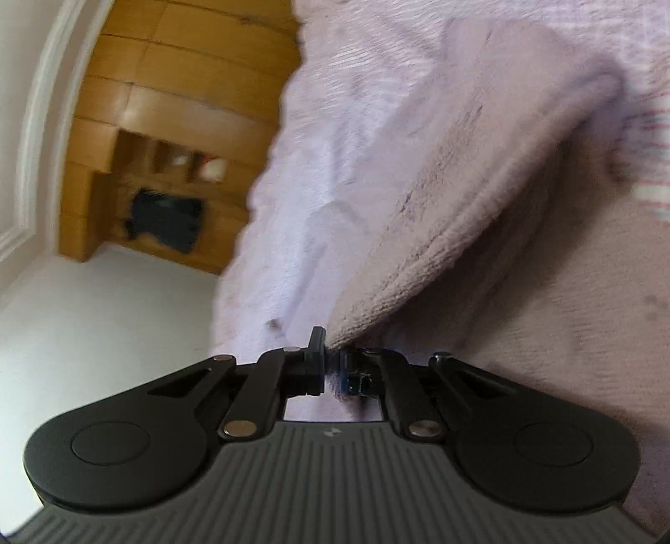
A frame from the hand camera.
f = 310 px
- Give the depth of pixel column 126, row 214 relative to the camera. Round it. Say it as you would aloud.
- three hundred thirty-eight centimetres
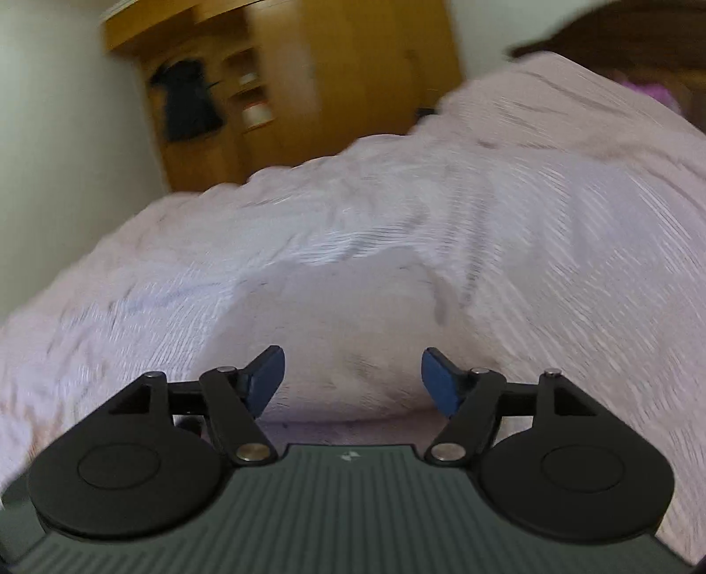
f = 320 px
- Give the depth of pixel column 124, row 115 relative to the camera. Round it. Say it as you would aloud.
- two hundred seventy-three centimetres
